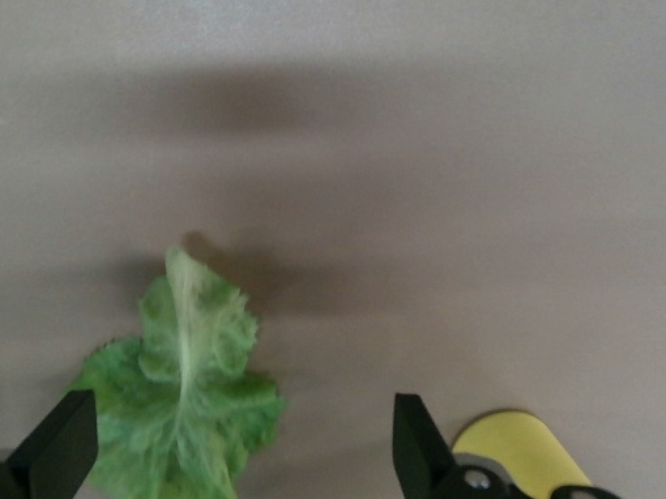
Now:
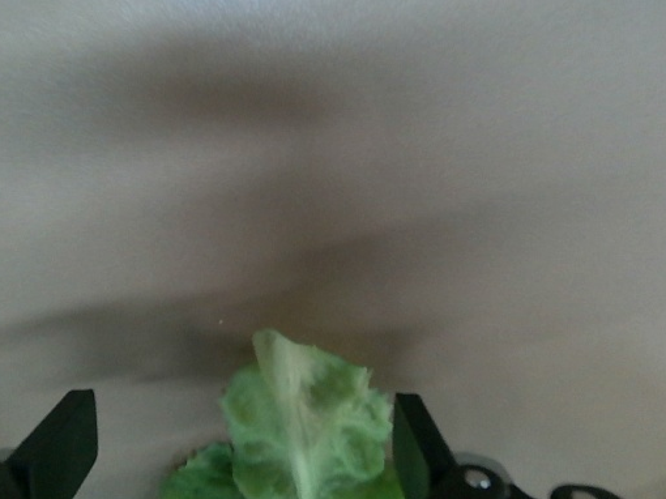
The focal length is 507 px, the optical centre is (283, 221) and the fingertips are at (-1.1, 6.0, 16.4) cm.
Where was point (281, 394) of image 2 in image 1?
[177, 293]
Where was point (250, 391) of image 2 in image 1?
[159, 296]
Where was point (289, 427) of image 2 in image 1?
[179, 319]
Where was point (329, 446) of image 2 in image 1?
[208, 343]
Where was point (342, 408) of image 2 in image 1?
[221, 316]
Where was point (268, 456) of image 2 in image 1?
[165, 347]
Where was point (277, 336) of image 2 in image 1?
[181, 251]
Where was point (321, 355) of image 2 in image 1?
[210, 273]
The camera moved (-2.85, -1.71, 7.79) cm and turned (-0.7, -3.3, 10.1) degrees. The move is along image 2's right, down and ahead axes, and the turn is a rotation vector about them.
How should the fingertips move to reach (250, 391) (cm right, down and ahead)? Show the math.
Match in image 1: (159, 296)
Lens distortion: small
With the camera's turn undone = (159, 296) rotated by (0.7, 3.3, -10.1) degrees = (204, 307)
Disparity in y = 307 - 391 = -84 px
Pixels from centre = 307 - 221 = 86 px
Depth = (focal length * move down - pixels from centre * move ahead) / disparity = (507 * (-1.71) - 86 * 7.79) / (-84) = (-866.97 - 669.94) / (-84) = -1536.91 / (-84) = 18.3 cm
Right of the camera = (x - centre x) * depth / focal length = (250 - 283) * 18.3 / 507 = -1.2 cm
Down from the camera = (y - centre y) * depth / focal length = (391 - 221) * 18.3 / 507 = 6.1 cm
Offset = (right, down, depth) - fingertips = (-1.2, 6.1, 18.3) - (-1.1, 6.0, 16.4) = (-0.1, 0.1, 1.9) cm
Would closing now pinch that exact spot? no
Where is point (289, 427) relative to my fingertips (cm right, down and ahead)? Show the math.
Match in image 1: (179, 319)
Lens distortion: small
With the camera's turn undone = (179, 319) rotated by (0.7, 3.3, -10.1) degrees = (227, 326)
Disparity in y = 326 - 427 = -101 px
Pixels from centre = 326 - 221 = 105 px
Depth = (focal length * move down - pixels from centre * move ahead) / disparity = (507 * (-1.71) - 105 * 7.79) / (-101) = (-866.97 - 817.95) / (-101) = -1684.92 / (-101) = 16.7 cm
Right of the camera = (x - centre x) * depth / focal length = (289 - 283) * 16.7 / 507 = 0.2 cm
Down from the camera = (y - centre y) * depth / focal length = (427 - 221) * 16.7 / 507 = 6.8 cm
Offset = (right, down, depth) - fingertips = (0.2, 6.8, 16.7) - (-1.1, 6.0, 16.4) = (1.3, 0.8, 0.3) cm
Would closing now pinch that exact spot? yes
